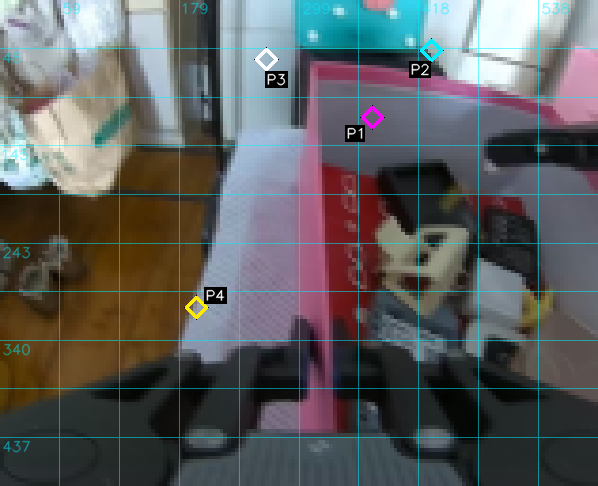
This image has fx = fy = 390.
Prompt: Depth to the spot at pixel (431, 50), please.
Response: 994 mm.

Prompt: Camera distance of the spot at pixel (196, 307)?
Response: The camera is 248 mm from the spot at pixel (196, 307).

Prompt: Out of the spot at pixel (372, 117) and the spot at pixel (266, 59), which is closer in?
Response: The closer one is the spot at pixel (372, 117).

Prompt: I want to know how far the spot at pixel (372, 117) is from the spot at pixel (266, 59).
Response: Somewhere around 837 mm.

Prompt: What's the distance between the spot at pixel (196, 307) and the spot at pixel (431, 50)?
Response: ~1060 mm

